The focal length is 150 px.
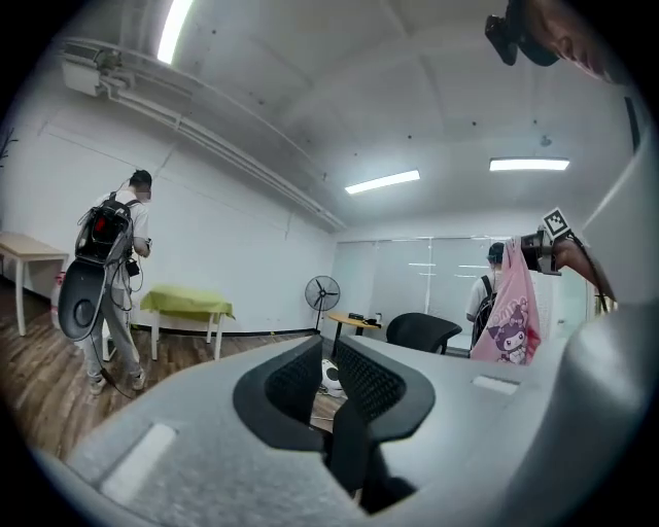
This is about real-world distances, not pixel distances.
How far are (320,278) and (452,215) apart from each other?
126.68 inches

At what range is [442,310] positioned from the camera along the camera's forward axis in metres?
2.273

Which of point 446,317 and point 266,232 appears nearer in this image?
point 446,317

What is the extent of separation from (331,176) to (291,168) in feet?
3.329

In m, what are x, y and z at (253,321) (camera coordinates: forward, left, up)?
(2.712, 1.450, -1.170)

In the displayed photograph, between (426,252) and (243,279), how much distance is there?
3.469 m

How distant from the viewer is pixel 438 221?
2.714m

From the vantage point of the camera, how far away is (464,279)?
7.107 feet

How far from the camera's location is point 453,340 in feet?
5.293

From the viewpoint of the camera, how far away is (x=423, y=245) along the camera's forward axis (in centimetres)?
278.1

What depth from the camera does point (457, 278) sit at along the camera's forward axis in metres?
2.247

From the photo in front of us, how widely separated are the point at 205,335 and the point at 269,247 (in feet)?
6.434

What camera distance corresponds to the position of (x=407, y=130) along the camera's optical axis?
1989 mm

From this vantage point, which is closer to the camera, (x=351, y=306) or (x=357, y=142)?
(x=357, y=142)

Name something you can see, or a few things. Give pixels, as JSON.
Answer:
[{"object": "garment", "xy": [513, 308]}]

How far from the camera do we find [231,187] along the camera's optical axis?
2.338m

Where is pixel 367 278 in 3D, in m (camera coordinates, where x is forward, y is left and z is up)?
(3.368, -0.847, -0.382)

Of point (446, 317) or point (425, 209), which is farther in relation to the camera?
point (425, 209)
